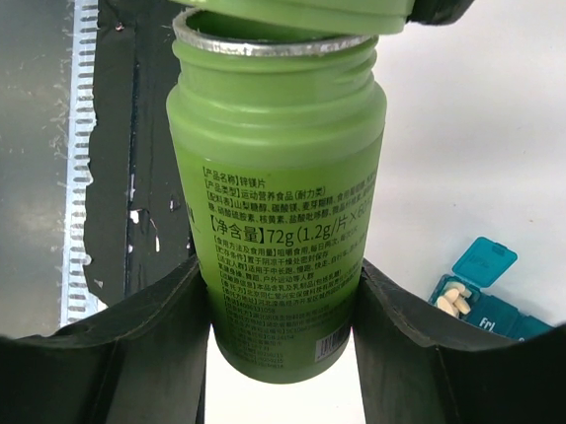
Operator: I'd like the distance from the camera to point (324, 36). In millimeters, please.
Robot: Its depth is about 65 mm.
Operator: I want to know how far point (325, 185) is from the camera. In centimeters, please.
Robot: It's roughly 8.0 cm from the lens.
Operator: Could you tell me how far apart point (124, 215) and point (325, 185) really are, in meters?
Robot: I'd say 0.313 m.
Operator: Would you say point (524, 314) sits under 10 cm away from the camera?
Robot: No
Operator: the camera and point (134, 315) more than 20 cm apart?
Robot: No
